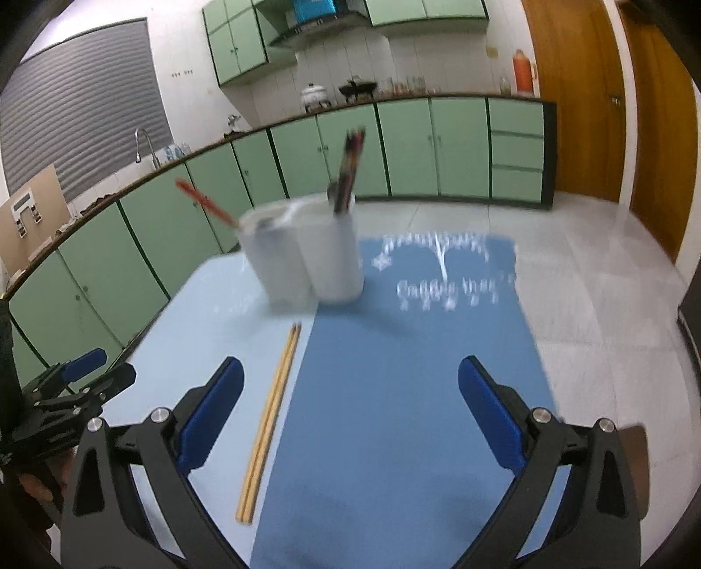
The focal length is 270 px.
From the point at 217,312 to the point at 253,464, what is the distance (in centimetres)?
26.2

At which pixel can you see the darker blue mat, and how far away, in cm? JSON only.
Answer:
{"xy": [394, 394], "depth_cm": 23.4}

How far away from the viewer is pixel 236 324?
35.7cm

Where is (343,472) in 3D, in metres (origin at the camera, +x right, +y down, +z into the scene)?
(-0.007, 0.152, 0.182)

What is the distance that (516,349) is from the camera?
0.238 metres

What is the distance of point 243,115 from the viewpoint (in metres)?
2.206

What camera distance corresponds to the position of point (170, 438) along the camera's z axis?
0.184 ft

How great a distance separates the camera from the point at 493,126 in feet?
4.218

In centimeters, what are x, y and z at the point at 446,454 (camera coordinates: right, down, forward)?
(7.7, 13.6, 17.7)

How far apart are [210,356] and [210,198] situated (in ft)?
5.124

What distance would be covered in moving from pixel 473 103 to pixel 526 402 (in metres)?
1.723

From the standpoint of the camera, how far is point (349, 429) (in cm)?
21.4

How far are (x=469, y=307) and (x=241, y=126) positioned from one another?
9.282 feet

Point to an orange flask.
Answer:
(524, 72)

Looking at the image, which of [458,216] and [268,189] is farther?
[268,189]

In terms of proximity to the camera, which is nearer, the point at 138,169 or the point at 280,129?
the point at 138,169

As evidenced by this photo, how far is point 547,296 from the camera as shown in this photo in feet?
3.010

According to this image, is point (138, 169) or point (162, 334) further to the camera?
point (138, 169)

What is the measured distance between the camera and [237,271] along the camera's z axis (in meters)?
0.473
